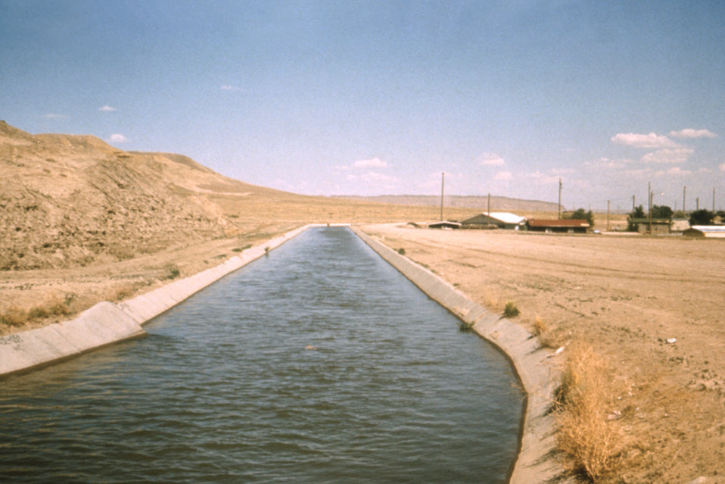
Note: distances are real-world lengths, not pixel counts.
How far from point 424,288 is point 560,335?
13.3 m

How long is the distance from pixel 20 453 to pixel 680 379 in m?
9.80

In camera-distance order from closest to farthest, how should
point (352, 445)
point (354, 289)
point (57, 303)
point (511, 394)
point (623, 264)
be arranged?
point (352, 445) < point (511, 394) < point (57, 303) < point (354, 289) < point (623, 264)

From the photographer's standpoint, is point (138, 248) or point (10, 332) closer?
point (10, 332)

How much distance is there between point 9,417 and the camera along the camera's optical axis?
30.3 ft

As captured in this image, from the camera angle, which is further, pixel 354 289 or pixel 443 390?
pixel 354 289

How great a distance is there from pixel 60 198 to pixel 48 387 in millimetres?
22056

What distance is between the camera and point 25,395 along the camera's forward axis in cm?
1034

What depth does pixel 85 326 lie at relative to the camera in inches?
563

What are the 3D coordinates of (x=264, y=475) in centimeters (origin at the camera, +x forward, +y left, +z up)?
(719, 127, -303)

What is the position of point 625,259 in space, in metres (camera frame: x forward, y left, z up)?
(38.28, -18.18, -1.20)

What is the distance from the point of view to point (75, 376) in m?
11.6

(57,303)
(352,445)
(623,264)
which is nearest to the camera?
(352,445)

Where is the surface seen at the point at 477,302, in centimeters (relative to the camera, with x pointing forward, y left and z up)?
(1938, -404, -212)

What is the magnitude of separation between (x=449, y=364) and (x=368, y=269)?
21318 mm

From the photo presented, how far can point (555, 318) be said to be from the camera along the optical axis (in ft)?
48.9

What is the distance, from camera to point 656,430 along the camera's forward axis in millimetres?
6883

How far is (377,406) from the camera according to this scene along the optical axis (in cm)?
981

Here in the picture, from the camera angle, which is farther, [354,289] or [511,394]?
[354,289]

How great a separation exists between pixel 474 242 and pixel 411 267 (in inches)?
1202

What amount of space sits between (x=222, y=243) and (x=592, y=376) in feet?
143

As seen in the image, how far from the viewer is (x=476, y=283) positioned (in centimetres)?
2392

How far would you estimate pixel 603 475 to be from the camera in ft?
20.2
